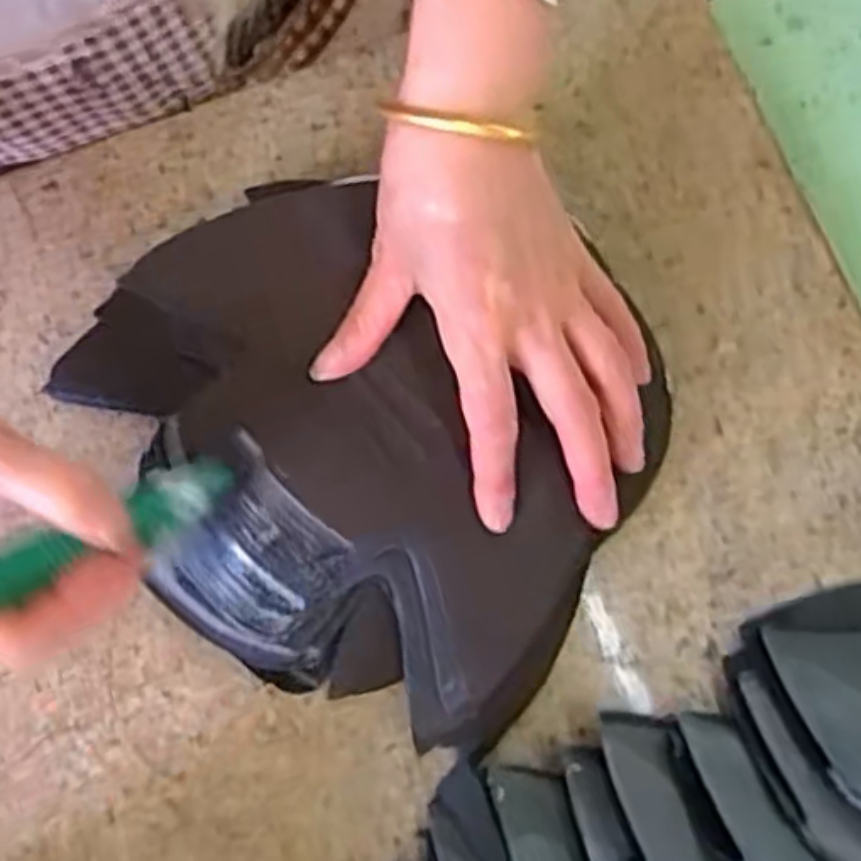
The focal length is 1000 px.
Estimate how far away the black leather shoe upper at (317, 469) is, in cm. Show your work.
Opposite edges: (157, 245), (516, 720)
True span: about 23.8 cm
Span in pixels = sqrt((516 - 157)^2 + (720 - 245)^2) = 595 px
Depth = focal length * true span / span in pixels = 1000 * 23.8 / 595 = 40.0 cm
